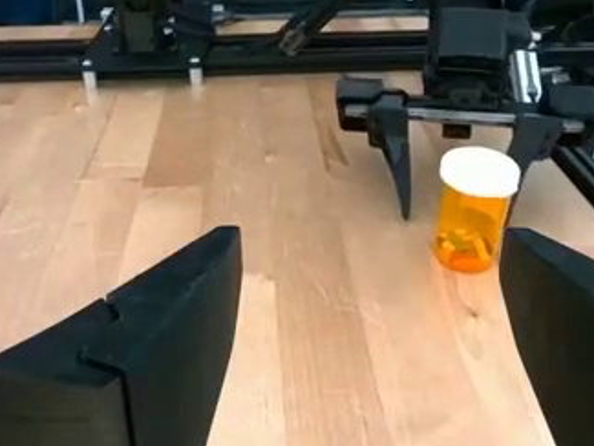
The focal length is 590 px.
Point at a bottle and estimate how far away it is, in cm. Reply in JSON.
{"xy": [476, 205], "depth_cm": 34.2}
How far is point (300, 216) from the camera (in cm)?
41.2
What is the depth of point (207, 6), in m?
0.662
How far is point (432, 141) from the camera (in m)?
0.504
